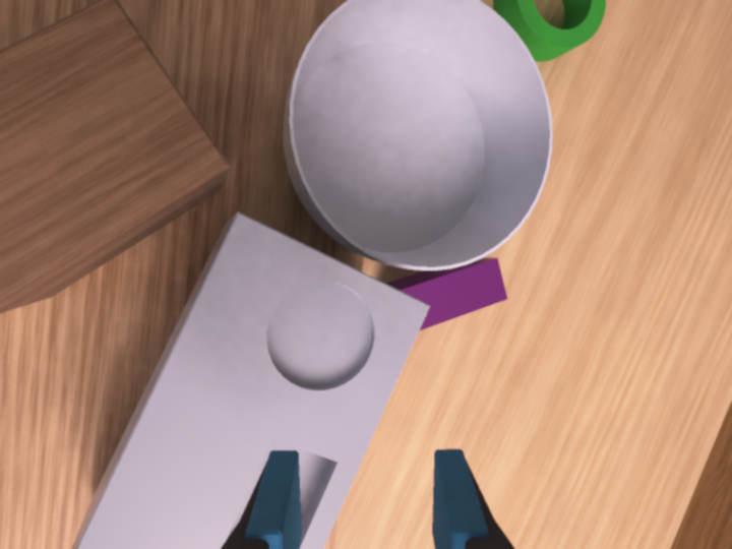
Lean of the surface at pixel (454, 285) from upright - 90°
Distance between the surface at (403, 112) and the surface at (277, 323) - 0.123 m
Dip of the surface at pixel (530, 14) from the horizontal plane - 0°
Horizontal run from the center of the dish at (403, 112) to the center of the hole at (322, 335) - 0.084 m
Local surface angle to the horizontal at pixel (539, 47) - 90°
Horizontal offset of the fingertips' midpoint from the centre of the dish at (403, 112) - 0.109 m
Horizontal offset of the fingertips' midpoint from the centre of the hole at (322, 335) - 0.029 m
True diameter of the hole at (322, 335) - 0.032 m
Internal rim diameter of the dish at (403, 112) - 0.101 m
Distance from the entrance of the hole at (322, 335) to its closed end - 0.003 m
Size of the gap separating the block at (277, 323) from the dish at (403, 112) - 0.009 m
